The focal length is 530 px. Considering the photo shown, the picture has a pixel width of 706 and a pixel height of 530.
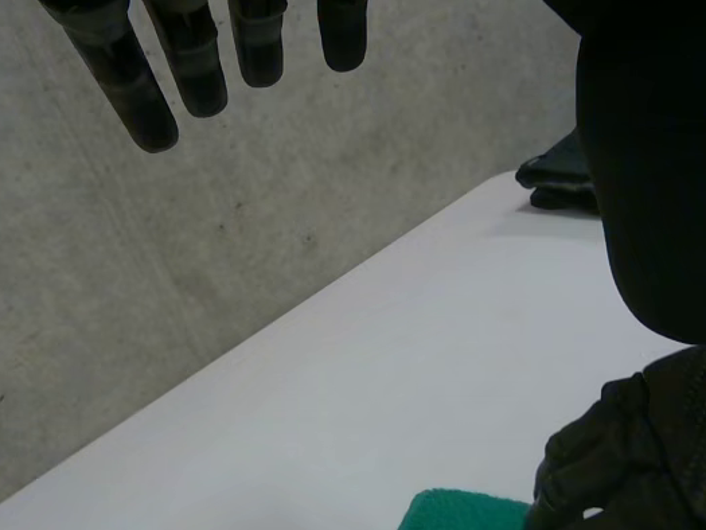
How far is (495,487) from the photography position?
327 millimetres

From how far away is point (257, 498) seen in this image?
40.6 cm

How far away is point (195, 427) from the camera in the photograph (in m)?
0.552

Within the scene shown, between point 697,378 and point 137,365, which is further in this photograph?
point 137,365

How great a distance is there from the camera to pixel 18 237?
0.572 meters

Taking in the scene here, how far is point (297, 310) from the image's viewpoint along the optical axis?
0.763 metres

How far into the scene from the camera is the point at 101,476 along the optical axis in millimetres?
534

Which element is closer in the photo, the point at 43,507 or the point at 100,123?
the point at 43,507

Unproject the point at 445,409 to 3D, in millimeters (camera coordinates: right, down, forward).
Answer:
(73, 114, 416)

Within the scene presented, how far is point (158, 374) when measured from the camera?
667 millimetres

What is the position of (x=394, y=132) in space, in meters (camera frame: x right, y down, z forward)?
(0.069, -0.219, 0.872)

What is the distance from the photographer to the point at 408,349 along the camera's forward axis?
525 millimetres

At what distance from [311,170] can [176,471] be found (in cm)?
45.6

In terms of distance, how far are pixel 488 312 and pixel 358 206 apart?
1.176ft

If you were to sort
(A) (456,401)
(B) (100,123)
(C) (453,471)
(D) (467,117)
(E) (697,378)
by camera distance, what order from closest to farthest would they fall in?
(E) (697,378) < (C) (453,471) < (A) (456,401) < (B) (100,123) < (D) (467,117)

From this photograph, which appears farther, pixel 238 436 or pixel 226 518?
pixel 238 436

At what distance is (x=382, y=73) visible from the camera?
85.1 centimetres

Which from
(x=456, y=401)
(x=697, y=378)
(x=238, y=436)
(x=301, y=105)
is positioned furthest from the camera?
(x=301, y=105)

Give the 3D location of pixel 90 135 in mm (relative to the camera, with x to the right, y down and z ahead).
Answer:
(-302, -150, 609)

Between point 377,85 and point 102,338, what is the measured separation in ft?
1.798

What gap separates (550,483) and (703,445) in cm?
6.7

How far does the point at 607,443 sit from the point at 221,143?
2.004ft

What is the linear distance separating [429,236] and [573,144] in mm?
246
